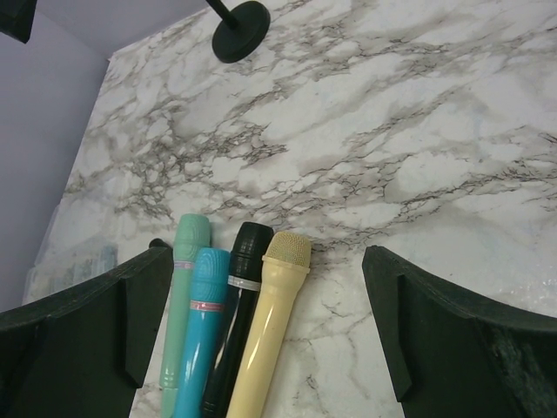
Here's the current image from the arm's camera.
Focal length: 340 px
If the gripper moves 99 mm in the direction it points, is it still short of the microphones seen at (265, 331), or not? Reply YES or NO.
Answer:
NO
Left/right offset of the microphones seen at (265, 331) with respect to the end effector? Use mm.
Answer:
left by 8
